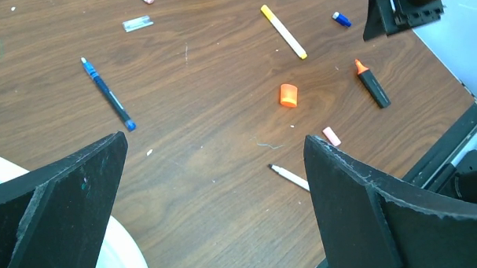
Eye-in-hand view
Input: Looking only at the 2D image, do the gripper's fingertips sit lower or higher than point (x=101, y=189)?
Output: Higher
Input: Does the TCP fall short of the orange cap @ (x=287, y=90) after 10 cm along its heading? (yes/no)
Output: Yes
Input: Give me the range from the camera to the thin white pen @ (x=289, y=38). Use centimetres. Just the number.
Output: 54.3
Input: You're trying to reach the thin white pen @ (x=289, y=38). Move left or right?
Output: right
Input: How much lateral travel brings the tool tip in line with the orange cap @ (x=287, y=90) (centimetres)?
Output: right: 9.8
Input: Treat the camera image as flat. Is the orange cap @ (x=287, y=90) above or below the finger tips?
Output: Above
